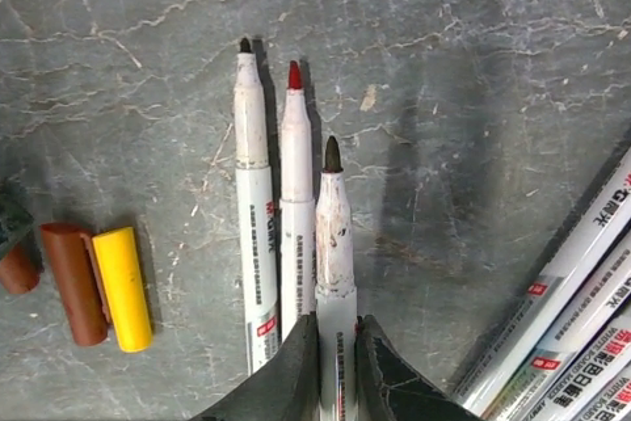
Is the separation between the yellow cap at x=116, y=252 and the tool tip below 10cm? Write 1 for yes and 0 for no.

1

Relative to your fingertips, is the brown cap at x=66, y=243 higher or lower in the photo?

higher

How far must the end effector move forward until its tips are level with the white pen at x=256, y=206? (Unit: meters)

approx. 0.023m

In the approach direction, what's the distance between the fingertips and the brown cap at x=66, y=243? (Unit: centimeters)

approx. 2.5cm

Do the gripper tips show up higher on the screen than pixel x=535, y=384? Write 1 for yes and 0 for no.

1

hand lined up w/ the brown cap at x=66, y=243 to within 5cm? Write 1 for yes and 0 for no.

0

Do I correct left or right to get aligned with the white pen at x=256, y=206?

left

